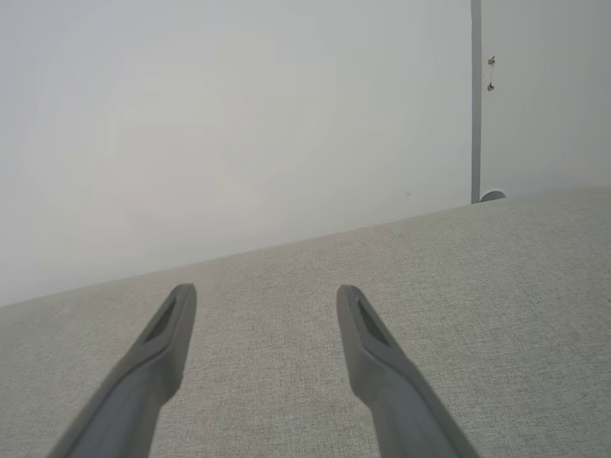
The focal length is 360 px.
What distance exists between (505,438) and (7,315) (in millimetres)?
589

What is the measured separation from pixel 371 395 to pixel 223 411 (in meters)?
0.201

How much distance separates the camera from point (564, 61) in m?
0.592

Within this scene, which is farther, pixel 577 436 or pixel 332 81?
pixel 332 81

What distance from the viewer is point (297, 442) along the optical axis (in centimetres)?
22.0

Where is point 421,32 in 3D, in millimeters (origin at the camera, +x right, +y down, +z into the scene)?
(156, -265, 503)

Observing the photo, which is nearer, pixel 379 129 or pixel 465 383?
pixel 465 383

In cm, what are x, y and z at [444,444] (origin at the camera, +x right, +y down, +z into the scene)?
(2.4, 3.7, 6.4)

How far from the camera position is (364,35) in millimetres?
498

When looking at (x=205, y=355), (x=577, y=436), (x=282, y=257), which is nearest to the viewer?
(x=577, y=436)

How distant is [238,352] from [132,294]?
0.203 m

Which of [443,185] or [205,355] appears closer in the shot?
[205,355]

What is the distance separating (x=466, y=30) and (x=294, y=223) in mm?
369

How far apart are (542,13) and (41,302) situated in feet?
2.754

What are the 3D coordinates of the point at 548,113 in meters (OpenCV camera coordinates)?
(0.396, -0.189, 0.629)

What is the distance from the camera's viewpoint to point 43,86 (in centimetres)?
48.7

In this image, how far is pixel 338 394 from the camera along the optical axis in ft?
0.798

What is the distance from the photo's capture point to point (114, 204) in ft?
1.917

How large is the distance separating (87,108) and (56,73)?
0.202 ft

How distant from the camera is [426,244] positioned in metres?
0.380

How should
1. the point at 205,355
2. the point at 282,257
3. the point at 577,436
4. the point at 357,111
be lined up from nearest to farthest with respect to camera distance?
the point at 577,436
the point at 205,355
the point at 282,257
the point at 357,111

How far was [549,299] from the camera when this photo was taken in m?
0.284

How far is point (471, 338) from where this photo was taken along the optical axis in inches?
10.43
